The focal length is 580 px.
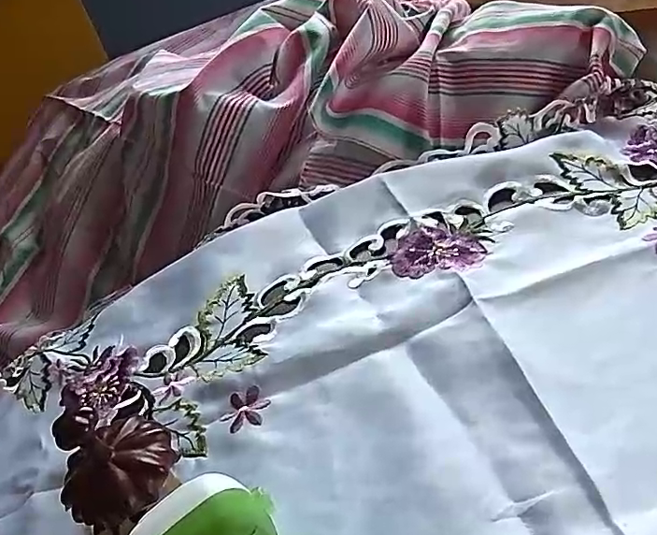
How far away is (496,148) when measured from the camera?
16.77 inches

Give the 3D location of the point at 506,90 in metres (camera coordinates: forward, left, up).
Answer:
(0.447, -0.143, 0.154)

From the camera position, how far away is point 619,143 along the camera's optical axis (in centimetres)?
40.3

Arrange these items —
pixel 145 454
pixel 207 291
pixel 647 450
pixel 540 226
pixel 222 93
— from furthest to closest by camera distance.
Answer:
pixel 222 93
pixel 207 291
pixel 540 226
pixel 145 454
pixel 647 450

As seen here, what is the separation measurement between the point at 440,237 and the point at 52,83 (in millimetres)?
715

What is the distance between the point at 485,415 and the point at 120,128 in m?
0.467

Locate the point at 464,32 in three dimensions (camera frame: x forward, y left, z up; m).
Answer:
(0.483, -0.120, 0.220)

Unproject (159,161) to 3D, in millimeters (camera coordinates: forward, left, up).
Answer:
(523, 155, 106)

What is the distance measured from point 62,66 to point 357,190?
24.56 inches

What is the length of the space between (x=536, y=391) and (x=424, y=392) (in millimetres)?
54

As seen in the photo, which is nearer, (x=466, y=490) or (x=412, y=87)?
(x=466, y=490)

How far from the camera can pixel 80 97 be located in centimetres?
68.4

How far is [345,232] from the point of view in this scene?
398 millimetres

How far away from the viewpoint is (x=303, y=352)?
315 millimetres

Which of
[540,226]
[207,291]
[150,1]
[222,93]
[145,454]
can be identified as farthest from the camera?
[150,1]

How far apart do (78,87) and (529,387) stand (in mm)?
693

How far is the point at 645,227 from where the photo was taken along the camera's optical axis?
0.316 meters

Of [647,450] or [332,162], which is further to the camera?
[332,162]

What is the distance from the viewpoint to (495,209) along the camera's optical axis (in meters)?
0.371

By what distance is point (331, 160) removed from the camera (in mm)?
469

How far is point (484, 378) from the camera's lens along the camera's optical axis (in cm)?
26.1

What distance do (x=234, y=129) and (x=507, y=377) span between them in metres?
0.330

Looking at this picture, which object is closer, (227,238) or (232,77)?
(227,238)
